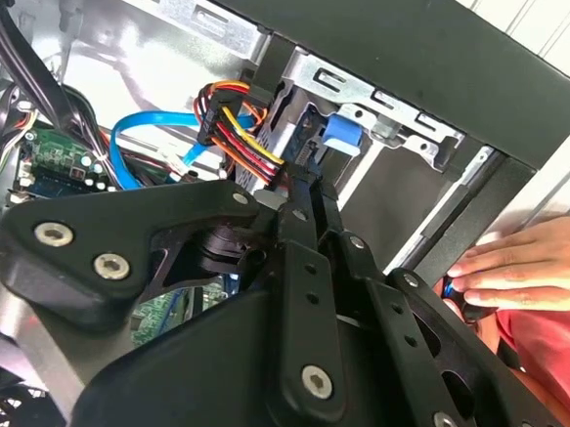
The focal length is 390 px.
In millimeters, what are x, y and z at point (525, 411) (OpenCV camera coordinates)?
(51, 42, 82)

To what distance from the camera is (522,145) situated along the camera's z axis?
164mm

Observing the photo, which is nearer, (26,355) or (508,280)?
(26,355)

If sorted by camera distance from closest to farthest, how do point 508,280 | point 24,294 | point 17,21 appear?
point 24,294 < point 17,21 < point 508,280

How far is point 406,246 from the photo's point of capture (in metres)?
0.197

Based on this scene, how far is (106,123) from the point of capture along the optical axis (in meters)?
0.311

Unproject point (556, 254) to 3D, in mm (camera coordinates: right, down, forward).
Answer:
(265, 40, 378)

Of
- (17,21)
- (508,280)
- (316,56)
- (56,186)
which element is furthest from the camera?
(508,280)

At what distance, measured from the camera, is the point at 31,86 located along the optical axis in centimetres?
17.1

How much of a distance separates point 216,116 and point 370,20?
71 mm

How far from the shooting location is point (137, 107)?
308 millimetres

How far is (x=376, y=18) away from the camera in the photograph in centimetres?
13.2

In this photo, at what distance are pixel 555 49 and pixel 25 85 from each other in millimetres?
383

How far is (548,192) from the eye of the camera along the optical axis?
40.7 centimetres

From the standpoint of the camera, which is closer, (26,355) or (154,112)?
(26,355)

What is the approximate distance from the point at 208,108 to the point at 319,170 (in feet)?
0.187

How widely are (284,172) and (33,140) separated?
0.243 meters

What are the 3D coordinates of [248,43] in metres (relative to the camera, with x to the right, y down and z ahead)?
(-0.013, -0.059, 0.135)

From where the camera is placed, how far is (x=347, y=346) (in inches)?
3.33

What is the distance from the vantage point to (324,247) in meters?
0.130

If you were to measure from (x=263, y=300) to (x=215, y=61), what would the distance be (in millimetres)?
255

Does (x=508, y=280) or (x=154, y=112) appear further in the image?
(x=508, y=280)

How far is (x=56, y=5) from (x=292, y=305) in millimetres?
231
